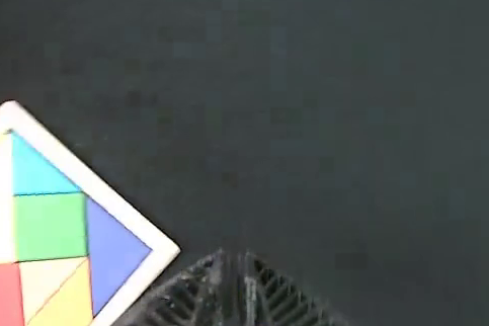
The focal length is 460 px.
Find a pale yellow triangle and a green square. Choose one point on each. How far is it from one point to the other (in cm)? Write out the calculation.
Pale yellow triangle: at (44, 275), depth ≈ 25.3 cm
Green square: at (51, 220), depth ≈ 25.4 cm
Gap across the image ≈ 3.1 cm
Depth gap = 25.4 − 25.3 = 0.1 cm
Straight-line distance = √(gap across the image² + depth gap²) = √(3.1² + 0.1²) = 3.1 cm
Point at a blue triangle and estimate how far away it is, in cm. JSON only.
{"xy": [115, 252], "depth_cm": 26.2}
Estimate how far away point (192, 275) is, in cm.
11.8
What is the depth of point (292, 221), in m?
0.288
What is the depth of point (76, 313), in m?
0.257
